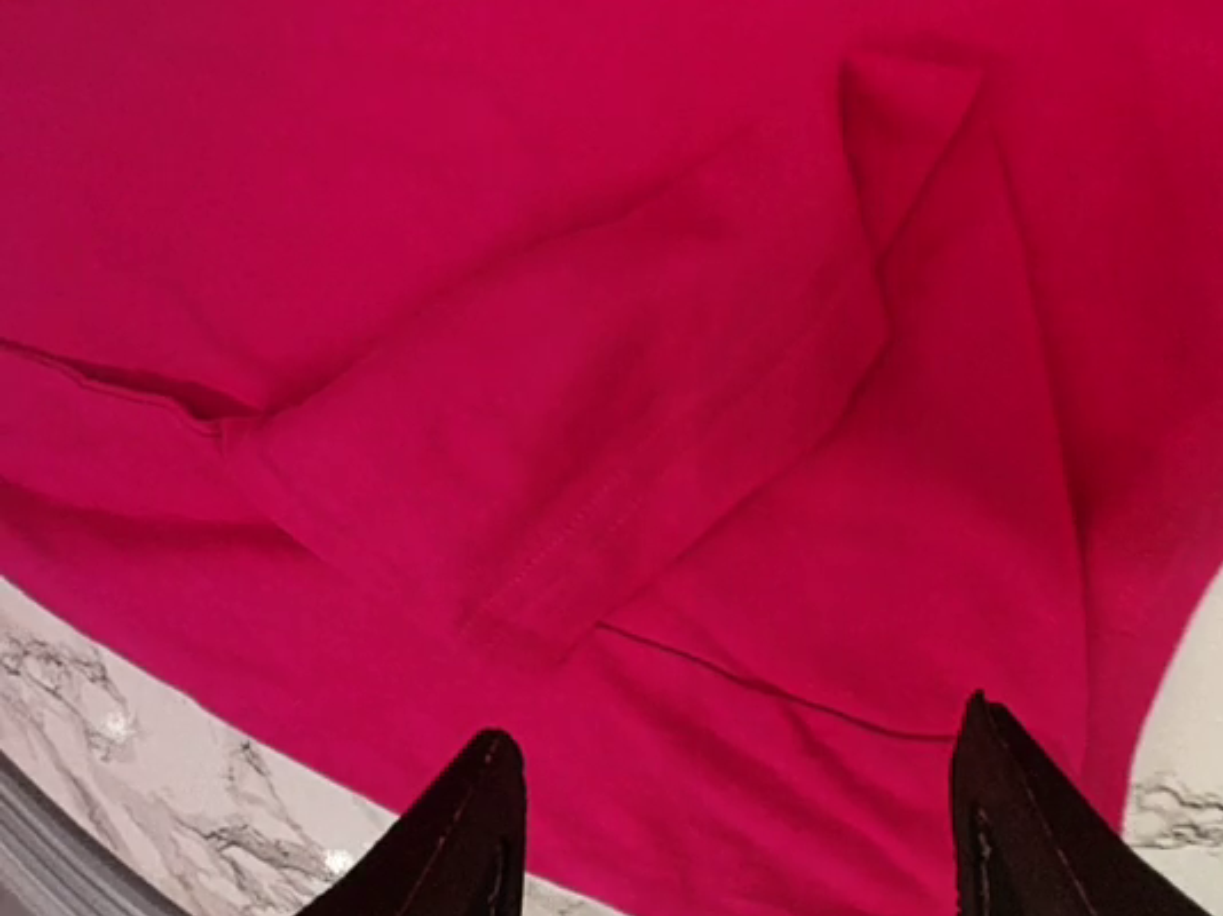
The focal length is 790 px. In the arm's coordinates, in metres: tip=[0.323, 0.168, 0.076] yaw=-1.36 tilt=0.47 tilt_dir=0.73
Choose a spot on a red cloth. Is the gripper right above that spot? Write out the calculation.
Red cloth: pixel (674, 303)
Spot straight below the gripper: (797, 603)
Gap right in the image ≈ -0.021 m
Gap up in the image ≈ 0.062 m
Image right, in the arm's axes = (cos(yaw), sin(yaw)) = (cos(-1.36), sin(-1.36)) = (0.209, -0.978)
Image up, in the arm's axes = (-sin(yaw), cos(yaw)) = (0.978, 0.209)
Move = gap right · image right + gap up · image up = -0.021 · (0.209, -0.978) + 0.062 · (0.978, 0.209) = (0.056, 0.033) m
Target = tip + move = (0.323, 0.168) + (0.056, 0.033) = (0.379, 0.201) m
Distance to move = √(0.056² + 0.033²) = 0.065 m
Lined up (within 0.02 m)? 0.065 ≥ 0.02, so no
